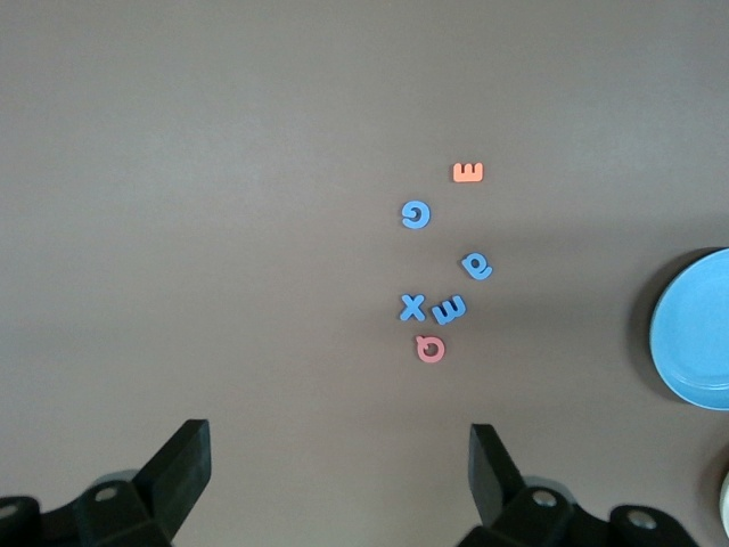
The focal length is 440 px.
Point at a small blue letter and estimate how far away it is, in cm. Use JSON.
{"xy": [474, 262], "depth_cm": 52.3}
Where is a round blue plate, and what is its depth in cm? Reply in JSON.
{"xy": [689, 325], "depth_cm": 52.8}
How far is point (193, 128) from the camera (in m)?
0.501
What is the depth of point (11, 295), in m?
0.540
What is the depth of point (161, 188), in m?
0.514
